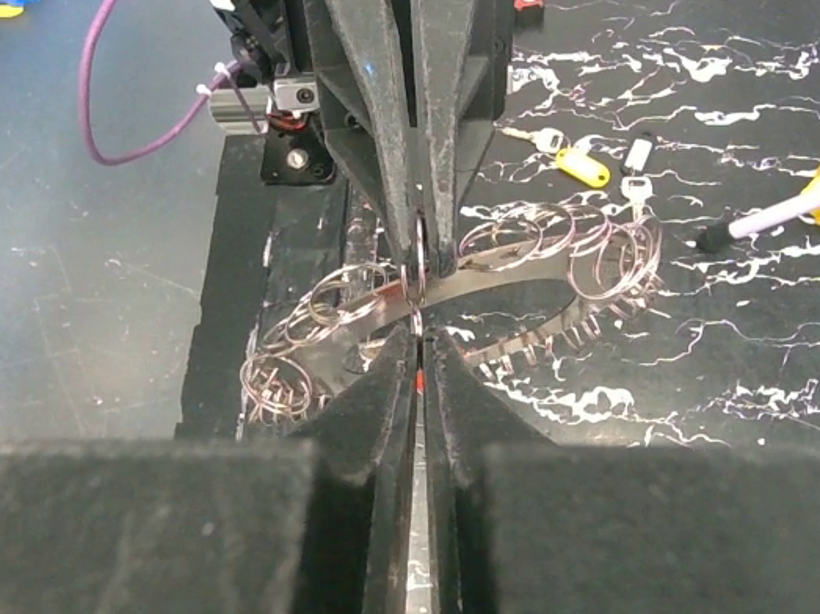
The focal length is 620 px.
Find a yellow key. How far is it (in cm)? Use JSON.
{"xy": [574, 163], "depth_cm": 52.7}
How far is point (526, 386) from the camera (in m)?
0.467
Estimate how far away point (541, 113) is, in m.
0.555
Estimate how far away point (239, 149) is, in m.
0.585
